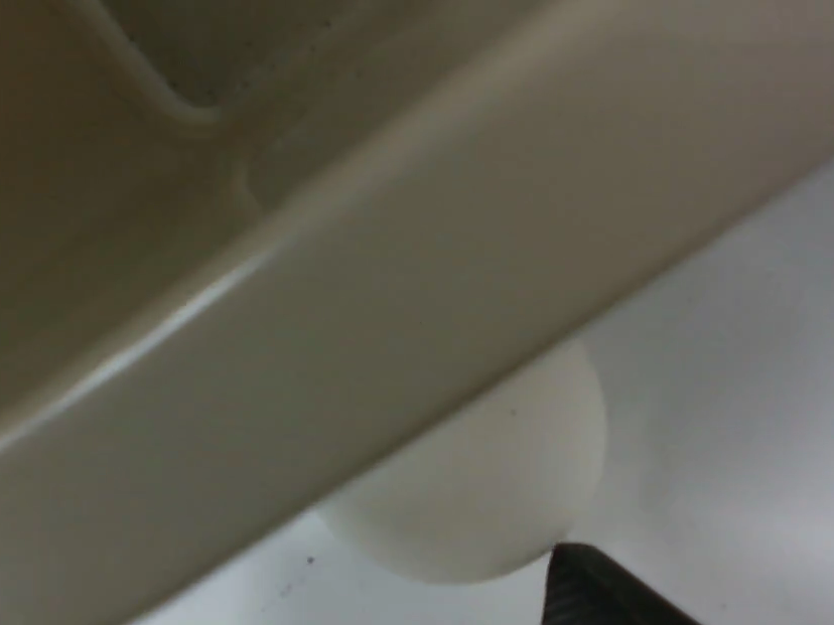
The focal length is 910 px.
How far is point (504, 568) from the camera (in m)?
0.114
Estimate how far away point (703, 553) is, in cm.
14.0
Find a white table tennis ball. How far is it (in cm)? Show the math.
Location: (456, 511)
Opposite edges: (380, 562), (604, 413)
Size in the image = √((604 − 380)² + (562 − 413)²) = 269 px
Physical size ≈ 3.4 cm
Distance = focal length × physical size / size in the image = 910 × 3.4 / 269 = 11.5 cm
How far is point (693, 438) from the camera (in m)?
0.137
